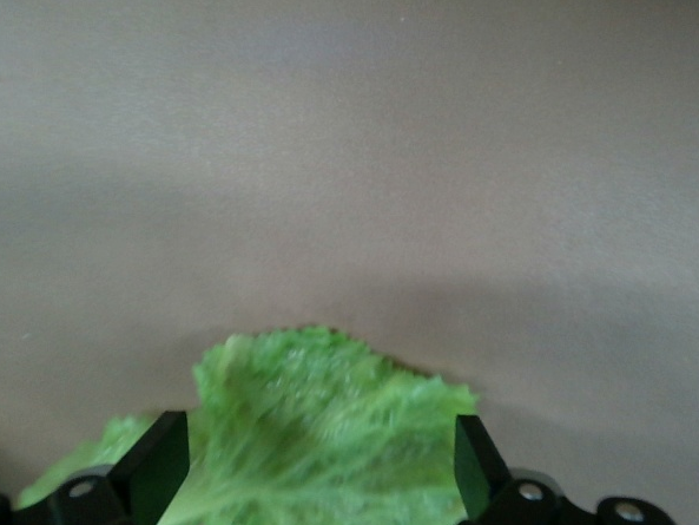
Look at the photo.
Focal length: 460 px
I need the actual distance from the point at <364, 237> to the point at <244, 43>, not the on-screen one.
Answer:
Approximately 87mm.
What depth does the camera see the point at <446, 258> at?
Answer:
Approximately 174mm.
From where this photo was taken, how far away is the point at <555, 458>?
Answer:
Approximately 177mm.
